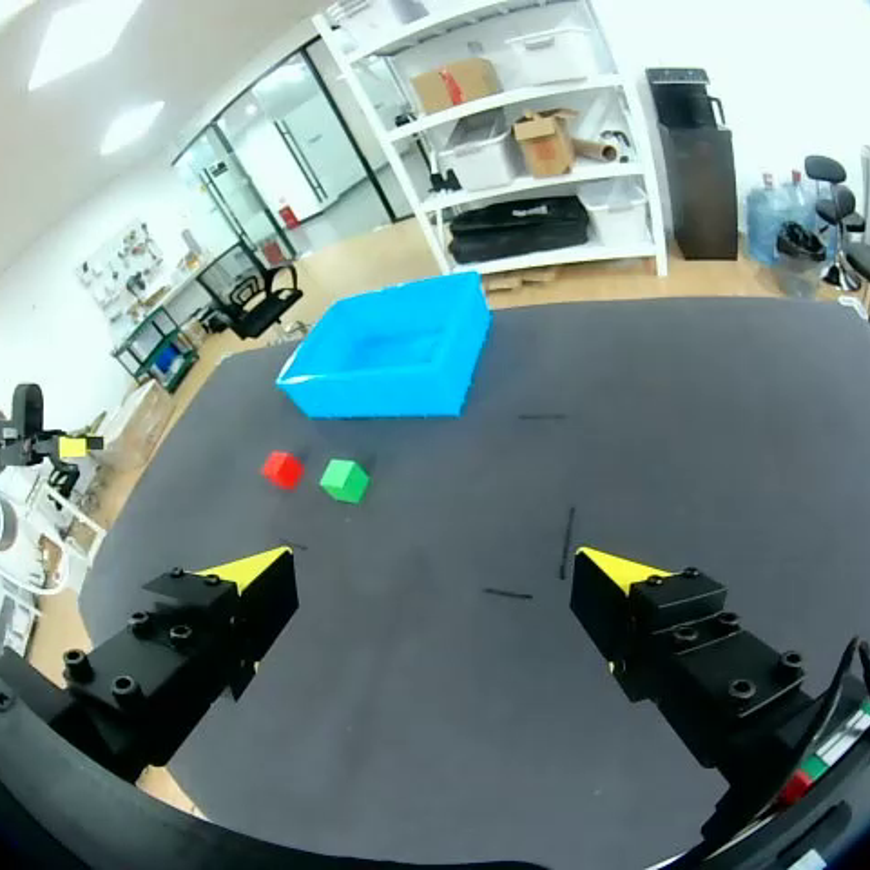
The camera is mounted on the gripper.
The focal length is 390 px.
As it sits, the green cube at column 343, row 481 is 28 mm tall.
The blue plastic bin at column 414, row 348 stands 73 mm high.
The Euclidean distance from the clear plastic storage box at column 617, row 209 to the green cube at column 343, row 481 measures 1647 mm.
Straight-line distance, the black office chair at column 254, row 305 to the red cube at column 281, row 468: 2416 mm.
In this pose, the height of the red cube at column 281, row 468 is 27 mm.
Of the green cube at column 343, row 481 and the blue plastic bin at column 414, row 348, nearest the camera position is the green cube.
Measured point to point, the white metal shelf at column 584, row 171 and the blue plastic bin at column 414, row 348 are 1344 mm apart.
